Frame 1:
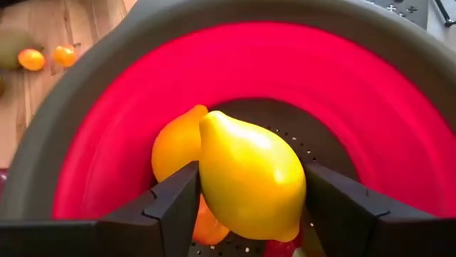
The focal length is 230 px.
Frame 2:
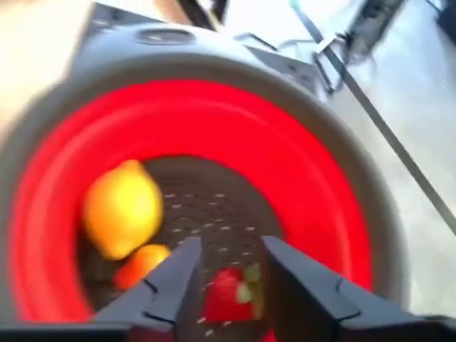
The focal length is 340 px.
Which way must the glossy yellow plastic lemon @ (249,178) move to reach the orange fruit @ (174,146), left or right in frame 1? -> Left
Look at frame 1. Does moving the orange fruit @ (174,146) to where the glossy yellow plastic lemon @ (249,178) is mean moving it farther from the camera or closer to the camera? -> Closer
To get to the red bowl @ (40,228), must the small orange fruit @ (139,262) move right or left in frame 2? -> Left
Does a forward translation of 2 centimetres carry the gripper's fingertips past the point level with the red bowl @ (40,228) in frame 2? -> No
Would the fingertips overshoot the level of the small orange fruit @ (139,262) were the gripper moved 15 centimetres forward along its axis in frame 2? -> Yes
